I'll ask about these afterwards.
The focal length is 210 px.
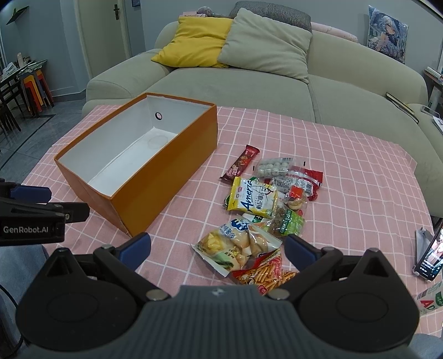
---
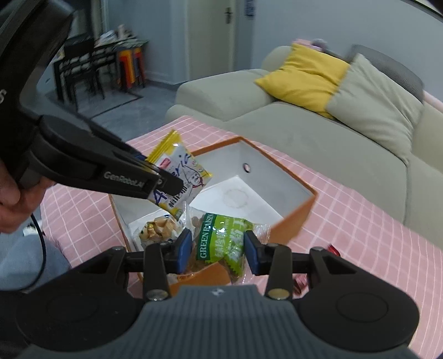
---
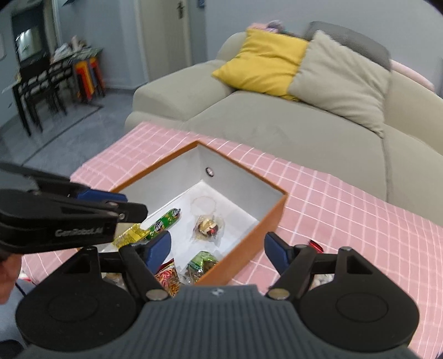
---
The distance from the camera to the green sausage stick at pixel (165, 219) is 38.3 cm.
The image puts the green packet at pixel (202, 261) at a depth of 29.5 cm.
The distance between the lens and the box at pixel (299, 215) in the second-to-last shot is 31.6 cm.
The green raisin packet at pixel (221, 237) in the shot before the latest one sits 13.4 cm from the camera.
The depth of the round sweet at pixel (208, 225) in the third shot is 36.7 cm.
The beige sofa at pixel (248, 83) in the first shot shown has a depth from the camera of 77.5 cm.
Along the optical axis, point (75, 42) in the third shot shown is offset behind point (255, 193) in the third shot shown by 147.9 cm.
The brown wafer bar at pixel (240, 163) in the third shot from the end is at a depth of 43.8 cm.
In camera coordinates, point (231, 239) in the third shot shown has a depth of 37.8 cm.
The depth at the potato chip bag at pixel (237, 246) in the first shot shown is 26.6 cm.
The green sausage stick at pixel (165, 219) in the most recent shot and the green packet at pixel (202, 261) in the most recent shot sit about 12.7 cm from each other.
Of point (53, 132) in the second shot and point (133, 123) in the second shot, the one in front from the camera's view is point (53, 132) in the second shot.
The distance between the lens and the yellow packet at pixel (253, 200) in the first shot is 35.7 cm.
